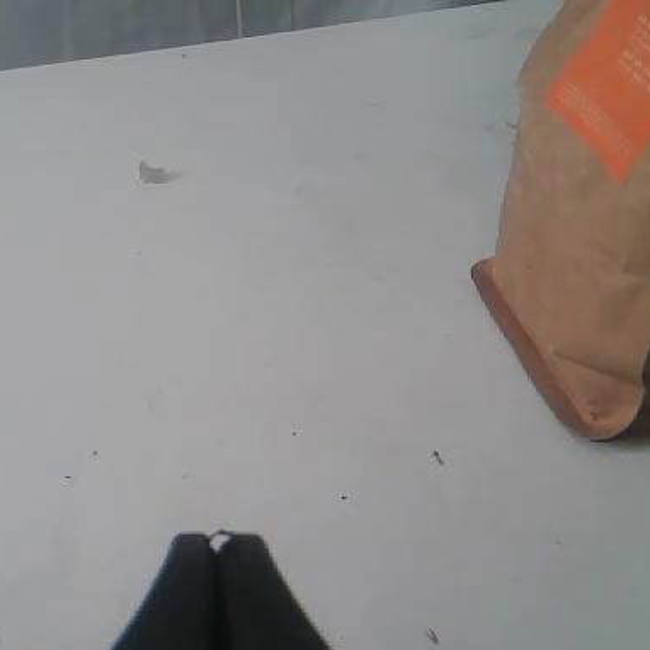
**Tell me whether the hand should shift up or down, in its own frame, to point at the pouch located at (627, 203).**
up

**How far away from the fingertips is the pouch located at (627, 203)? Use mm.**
approx 221 mm

